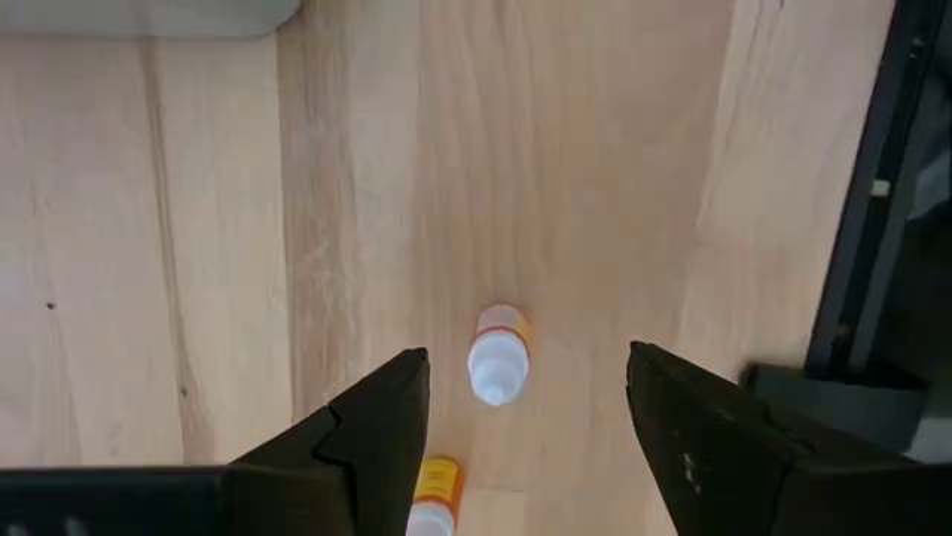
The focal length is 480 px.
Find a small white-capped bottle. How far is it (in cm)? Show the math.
Location: (500, 341)
Edge pixels: (469, 355), (528, 355)
Size in the image = 528 − 469 = 59 px
True size ≈ 1.7 cm
Distance from the camera = focal length × true size / size in the image = 480 × 1.7 / 59 = 13.8 cm
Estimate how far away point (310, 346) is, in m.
0.18
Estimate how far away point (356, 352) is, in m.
0.18
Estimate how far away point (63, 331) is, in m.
0.18
